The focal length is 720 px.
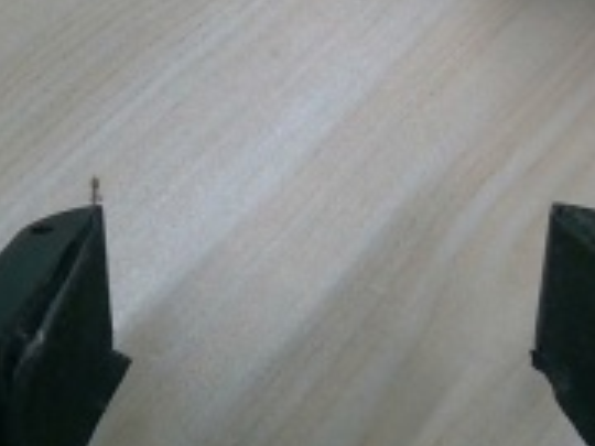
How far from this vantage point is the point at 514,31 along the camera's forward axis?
0.15m

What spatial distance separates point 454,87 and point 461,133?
0.42 inches

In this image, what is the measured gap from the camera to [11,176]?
0.13 m

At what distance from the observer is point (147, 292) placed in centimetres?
12.1

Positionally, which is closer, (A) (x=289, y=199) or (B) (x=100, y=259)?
(B) (x=100, y=259)

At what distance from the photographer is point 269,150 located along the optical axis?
134 millimetres

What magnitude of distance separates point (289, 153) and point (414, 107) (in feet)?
0.09

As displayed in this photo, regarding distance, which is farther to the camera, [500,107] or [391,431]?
[500,107]

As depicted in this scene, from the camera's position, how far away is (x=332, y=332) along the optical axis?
0.12m

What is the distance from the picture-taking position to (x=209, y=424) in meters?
0.11

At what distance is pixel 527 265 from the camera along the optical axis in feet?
0.43

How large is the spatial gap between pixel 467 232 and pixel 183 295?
2.07 inches

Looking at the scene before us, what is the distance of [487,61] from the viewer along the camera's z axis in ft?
0.48

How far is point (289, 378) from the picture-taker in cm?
11.9

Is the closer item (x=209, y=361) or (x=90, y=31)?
(x=209, y=361)

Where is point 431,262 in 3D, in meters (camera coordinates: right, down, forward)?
(0.024, 0.007, 0.129)

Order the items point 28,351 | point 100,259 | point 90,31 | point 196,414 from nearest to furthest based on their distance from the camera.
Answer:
point 28,351 → point 100,259 → point 196,414 → point 90,31

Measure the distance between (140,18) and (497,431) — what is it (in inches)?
3.99

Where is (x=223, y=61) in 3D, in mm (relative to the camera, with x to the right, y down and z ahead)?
(-15, -32, 140)

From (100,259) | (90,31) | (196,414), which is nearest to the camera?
(100,259)

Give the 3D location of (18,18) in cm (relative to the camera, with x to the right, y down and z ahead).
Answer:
(-5.5, -4.1, 13.8)
